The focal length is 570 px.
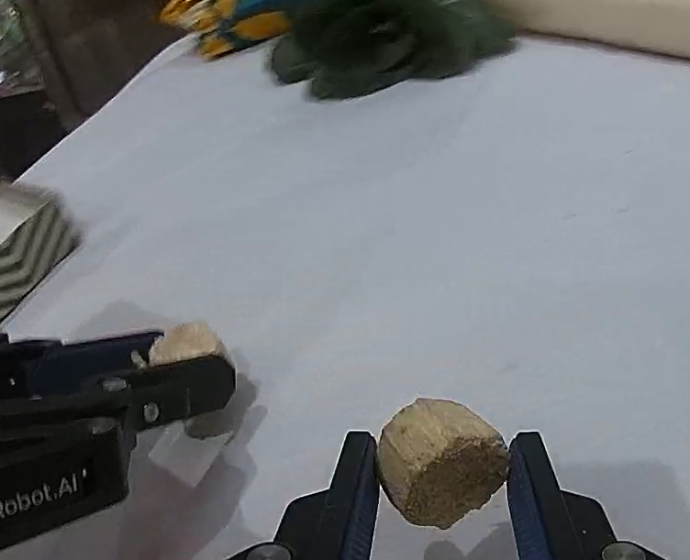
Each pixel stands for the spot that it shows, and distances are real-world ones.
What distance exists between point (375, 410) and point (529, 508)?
9.9 cm

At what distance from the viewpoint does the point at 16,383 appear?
17.0 cm

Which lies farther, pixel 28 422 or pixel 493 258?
pixel 493 258

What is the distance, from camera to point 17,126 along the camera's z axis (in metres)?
1.668

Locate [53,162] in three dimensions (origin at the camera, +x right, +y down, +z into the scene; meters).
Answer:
(-0.269, -0.108, 0.462)

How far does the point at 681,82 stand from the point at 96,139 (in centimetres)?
46.5

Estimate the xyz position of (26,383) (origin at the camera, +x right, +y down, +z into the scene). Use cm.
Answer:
(-11.0, 3.3, 16.9)

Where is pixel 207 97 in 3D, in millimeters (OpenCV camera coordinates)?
(-118, -152, 448)

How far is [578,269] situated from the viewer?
20.9cm

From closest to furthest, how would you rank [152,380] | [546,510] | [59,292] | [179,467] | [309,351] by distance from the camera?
1. [546,510]
2. [152,380]
3. [179,467]
4. [309,351]
5. [59,292]

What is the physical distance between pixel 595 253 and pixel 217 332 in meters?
0.160

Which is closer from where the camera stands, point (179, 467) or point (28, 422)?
point (28, 422)

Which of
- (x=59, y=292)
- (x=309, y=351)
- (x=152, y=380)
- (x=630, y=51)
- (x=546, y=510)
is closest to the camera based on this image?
(x=546, y=510)

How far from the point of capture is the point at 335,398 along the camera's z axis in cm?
19.6

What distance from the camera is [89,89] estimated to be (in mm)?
1120

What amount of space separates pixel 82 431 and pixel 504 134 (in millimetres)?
256

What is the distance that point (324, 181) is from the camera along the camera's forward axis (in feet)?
0.986

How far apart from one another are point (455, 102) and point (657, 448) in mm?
246

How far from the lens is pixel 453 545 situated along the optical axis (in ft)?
0.478

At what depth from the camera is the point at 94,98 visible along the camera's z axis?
1137 mm

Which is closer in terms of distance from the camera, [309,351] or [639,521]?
[639,521]

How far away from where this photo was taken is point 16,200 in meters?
0.361

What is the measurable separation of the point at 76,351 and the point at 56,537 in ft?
0.241
